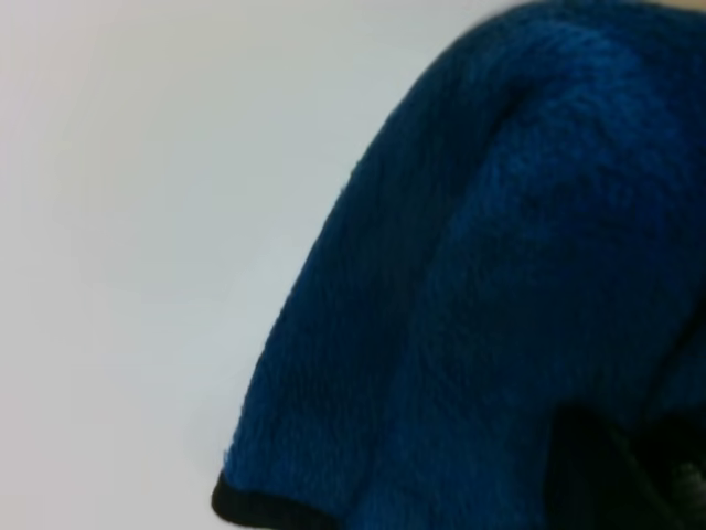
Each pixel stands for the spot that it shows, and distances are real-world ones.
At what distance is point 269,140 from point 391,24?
0.031 m

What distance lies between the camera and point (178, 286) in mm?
146

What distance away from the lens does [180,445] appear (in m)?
0.160

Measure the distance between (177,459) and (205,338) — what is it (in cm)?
3.4

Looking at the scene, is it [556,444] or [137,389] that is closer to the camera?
[556,444]

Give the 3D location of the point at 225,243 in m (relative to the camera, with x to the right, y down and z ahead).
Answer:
(-0.025, -0.006, 0.139)

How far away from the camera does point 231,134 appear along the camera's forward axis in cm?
13.1

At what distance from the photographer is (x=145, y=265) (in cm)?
14.6

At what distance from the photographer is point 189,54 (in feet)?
0.426

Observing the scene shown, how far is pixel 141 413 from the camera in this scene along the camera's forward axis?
0.522 ft

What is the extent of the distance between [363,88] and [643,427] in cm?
7.9

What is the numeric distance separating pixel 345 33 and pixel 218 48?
25mm

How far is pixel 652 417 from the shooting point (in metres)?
0.118

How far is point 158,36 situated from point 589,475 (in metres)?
0.109

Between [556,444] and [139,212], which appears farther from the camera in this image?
[139,212]

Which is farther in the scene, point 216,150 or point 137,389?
point 137,389

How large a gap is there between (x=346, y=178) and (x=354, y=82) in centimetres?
1.8

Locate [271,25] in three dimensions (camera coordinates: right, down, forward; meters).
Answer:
(-0.014, -0.045, 0.123)

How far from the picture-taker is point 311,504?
0.133 metres

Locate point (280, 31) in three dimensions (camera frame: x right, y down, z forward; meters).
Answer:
(-0.012, -0.044, 0.123)

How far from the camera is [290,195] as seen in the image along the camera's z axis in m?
0.133
